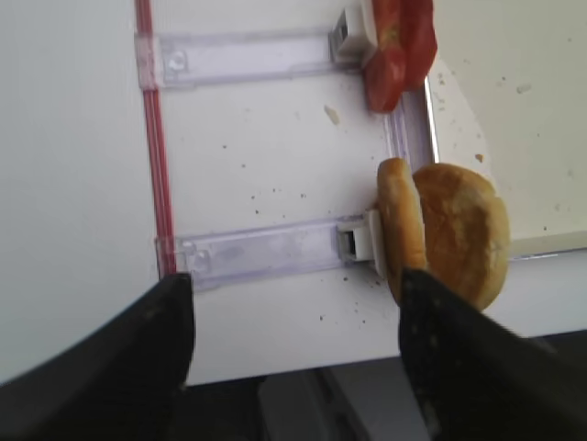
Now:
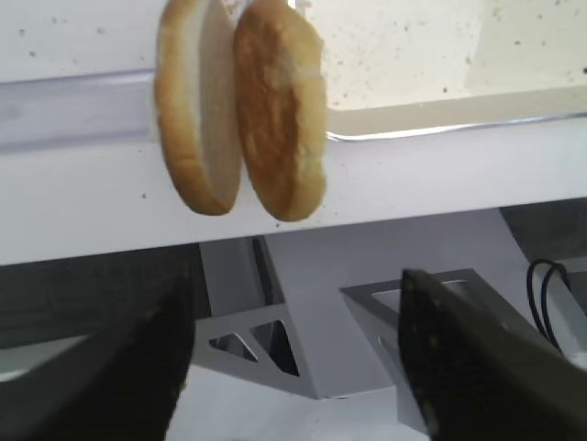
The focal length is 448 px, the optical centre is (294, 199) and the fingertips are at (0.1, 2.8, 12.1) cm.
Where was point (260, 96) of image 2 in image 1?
[436, 222]
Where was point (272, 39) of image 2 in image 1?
[454, 182]
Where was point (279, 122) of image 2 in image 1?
[461, 235]
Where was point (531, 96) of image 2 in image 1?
out of view
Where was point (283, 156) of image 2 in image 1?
[469, 257]
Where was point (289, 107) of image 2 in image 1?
[474, 220]
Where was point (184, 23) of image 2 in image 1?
[403, 173]
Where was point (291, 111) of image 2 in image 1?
[479, 221]
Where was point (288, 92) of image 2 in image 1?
[473, 210]
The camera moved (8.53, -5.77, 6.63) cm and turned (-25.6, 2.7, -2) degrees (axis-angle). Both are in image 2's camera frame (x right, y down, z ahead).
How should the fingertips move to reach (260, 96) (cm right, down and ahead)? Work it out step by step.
In image 1: (436, 222)
Lens distortion: small
Without the rotation = (436, 222) rotated by (25.6, -2.7, 2) degrees = (426, 18)
Shift in x = 426 - 260 = 166 px
Pixels from centre = 426 - 294 = 132 px
Depth = (focal length * move right - pixels from centre * move ahead) / shift = (448 * 8.53 - 132 * 6.63) / 166 = (3821.44 - 875.16) / 166 = 2946.28 / 166 = 17.7 cm
Right of the camera = (x - centre x) * depth / focal length = (260 - 294) * 17.7 / 448 = -1.3 cm
Down from the camera = (y - centre y) * depth / focal length = (96 - 199) * 17.7 / 448 = -4.1 cm
Offset = (right, down, depth) - fingertips = (-1.3, -4.1, 17.7) - (0.1, 2.8, 12.1) = (-1.4, -6.9, 5.6) cm
Between the fingers? no
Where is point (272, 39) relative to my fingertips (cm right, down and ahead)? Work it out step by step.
In image 1: (454, 182)
Lens distortion: small
Without the rotation = (454, 182) rotated by (25.6, -2.7, 2) degrees = (453, -28)
Shift in x = 453 - 272 = 181 px
Pixels from centre = 453 - 294 = 159 px
Depth = (focal length * move right - pixels from centre * move ahead) / shift = (448 * 8.53 - 159 * 6.63) / 181 = (3821.44 - 1054.17) / 181 = 2767.27 / 181 = 15.3 cm
Right of the camera = (x - centre x) * depth / focal length = (272 - 294) * 15.3 / 448 = -0.8 cm
Down from the camera = (y - centre y) * depth / focal length = (39 - 199) * 15.3 / 448 = -5.5 cm
Offset = (right, down, depth) - fingertips = (-0.8, -5.5, 15.3) - (0.1, 2.8, 12.1) = (-0.9, -8.3, 3.2) cm
Between the fingers? no
